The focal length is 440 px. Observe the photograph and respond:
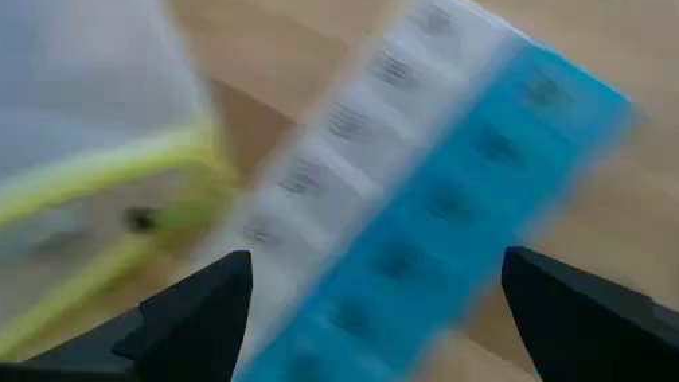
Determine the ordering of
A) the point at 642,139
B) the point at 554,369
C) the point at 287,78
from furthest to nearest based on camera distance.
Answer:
the point at 287,78 > the point at 642,139 > the point at 554,369

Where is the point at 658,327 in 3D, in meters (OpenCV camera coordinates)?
(0.048, 0.021, 0.065)

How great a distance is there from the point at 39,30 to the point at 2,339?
179 mm

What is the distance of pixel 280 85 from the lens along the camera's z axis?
217 millimetres

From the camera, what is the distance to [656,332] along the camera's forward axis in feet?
0.206

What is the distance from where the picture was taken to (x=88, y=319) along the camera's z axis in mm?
222

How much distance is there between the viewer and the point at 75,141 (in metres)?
0.241

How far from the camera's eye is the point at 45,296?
0.753ft

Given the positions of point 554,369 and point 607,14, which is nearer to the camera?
point 554,369

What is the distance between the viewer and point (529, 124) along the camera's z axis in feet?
0.562

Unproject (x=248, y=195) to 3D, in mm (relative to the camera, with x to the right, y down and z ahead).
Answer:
(-44, 2, 210)

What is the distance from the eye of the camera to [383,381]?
0.174 metres

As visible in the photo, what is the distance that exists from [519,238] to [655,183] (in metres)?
0.058

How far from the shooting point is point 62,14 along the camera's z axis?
0.259m

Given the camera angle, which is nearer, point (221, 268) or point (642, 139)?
point (221, 268)

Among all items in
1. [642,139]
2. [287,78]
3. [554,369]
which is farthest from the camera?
[287,78]

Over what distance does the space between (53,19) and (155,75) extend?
0.086 m

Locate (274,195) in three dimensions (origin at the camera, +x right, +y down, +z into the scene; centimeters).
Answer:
(-3.0, 0.2, 20.1)

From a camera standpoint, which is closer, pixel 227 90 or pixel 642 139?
pixel 642 139

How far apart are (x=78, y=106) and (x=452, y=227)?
0.700 ft

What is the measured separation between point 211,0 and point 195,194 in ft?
0.346

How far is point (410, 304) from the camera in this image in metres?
0.174

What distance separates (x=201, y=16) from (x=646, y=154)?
221mm
